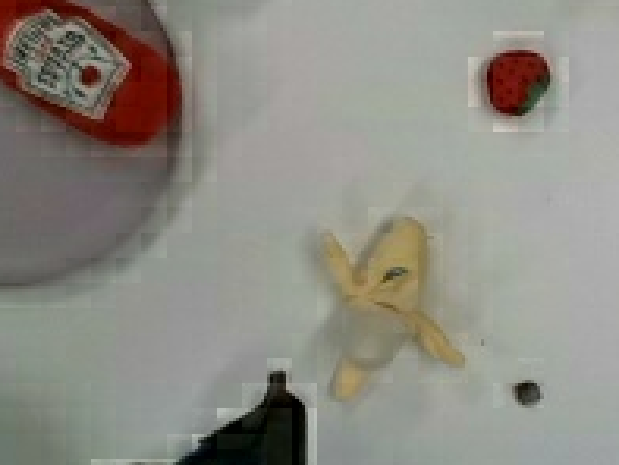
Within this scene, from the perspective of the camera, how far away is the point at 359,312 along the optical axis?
23.61 inches

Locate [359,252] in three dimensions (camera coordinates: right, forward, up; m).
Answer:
(0.032, 0.608, -0.013)

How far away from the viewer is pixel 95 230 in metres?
0.617

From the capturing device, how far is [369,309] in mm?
599

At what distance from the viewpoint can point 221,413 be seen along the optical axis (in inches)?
23.94

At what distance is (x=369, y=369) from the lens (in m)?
0.601

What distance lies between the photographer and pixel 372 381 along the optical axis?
1.985 ft

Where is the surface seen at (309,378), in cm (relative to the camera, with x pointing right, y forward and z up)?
(0.0, 60.7, -9.2)

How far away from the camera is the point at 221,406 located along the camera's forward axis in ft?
1.997

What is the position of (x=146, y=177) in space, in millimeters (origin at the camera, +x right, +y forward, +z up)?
(-103, 616, 35)

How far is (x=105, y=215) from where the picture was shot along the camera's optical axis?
0.617m

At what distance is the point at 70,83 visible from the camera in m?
0.562
